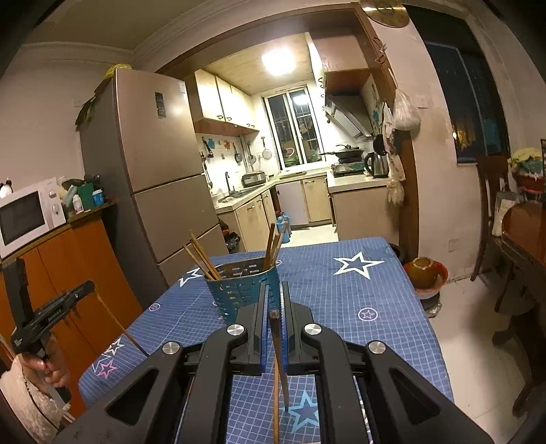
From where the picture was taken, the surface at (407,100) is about 84.9 cm away.
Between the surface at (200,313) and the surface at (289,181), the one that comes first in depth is the surface at (200,313).
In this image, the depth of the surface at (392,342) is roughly 28.7 cm.
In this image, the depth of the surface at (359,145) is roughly 231.5 cm.
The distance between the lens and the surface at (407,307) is 34.8 cm.
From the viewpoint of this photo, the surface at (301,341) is 7.4 cm away.
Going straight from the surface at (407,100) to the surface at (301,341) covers 136.6 cm.
